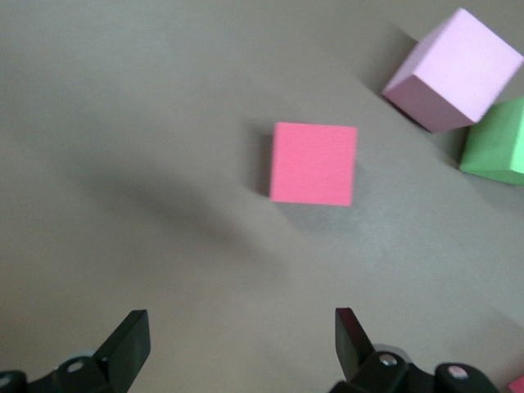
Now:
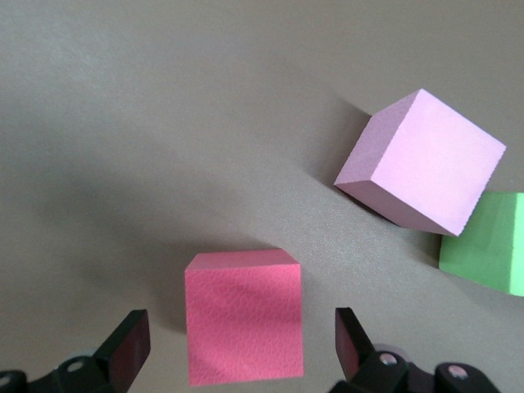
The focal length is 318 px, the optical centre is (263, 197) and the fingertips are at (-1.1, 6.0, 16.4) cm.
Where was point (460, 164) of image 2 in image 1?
[484, 68]
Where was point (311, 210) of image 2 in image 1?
[362, 113]
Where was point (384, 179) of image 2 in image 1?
[424, 74]
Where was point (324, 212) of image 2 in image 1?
[372, 115]
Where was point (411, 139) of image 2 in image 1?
[448, 46]
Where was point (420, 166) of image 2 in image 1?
[453, 67]
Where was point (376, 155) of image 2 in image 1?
[420, 59]
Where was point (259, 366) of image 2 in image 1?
[321, 193]
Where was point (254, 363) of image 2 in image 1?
[317, 192]
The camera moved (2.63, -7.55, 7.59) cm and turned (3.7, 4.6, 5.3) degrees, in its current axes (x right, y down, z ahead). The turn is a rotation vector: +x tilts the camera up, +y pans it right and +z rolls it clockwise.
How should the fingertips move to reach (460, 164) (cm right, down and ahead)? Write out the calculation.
Match in image 1: (484, 68)
Lens distortion: small
With the camera's turn undone = (484, 68) rotated by (-3.7, -4.6, -5.3) degrees = (433, 80)
Parallax in y = 80 - 164 = -84 px
Pixels from centre = 80 - 197 = -117 px
Depth = (focal length * move down - pixels from centre * move ahead) / parallax = (318 * (-7.55) - (-117) * 7.59) / (-84) = (-2400.9 - (-888.03)) / (-84) = -1512.87 / (-84) = 18.0 cm
Right of the camera: about 11.3 cm
Down from the camera: about -1.9 cm
Offset = (right, down, depth) - fingertips = (11.3, -1.9, 18.0) - (-1.1, 6.0, 16.4) = (12.4, -7.9, 1.6) cm
Is that point where the fingertips would close? no
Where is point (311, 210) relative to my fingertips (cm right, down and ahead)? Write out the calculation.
Match in image 1: (362, 113)
Lens distortion: small
With the camera's turn undone = (362, 113) rotated by (-3.7, -4.6, -5.3) degrees = (326, 129)
Parallax in y = 129 - 210 = -81 px
Pixels from centre = 129 - 197 = -68 px
Depth = (focal length * move down - pixels from centre * move ahead) / parallax = (318 * (-7.55) - (-68) * 7.59) / (-81) = (-2400.9 - (-516.12)) / (-81) = -1884.78 / (-81) = 23.3 cm
Right of the camera = (x - centre x) * depth / focal length = (311 - 263) * 23.3 / 318 = 3.5 cm
Down from the camera = (y - centre y) * depth / focal length = (210 - 197) * 23.3 / 318 = 1.0 cm
Offset = (right, down, depth) - fingertips = (3.5, 1.0, 23.3) - (-1.1, 6.0, 16.4) = (4.6, -5.0, 6.9) cm
Is that point where the fingertips would close? no
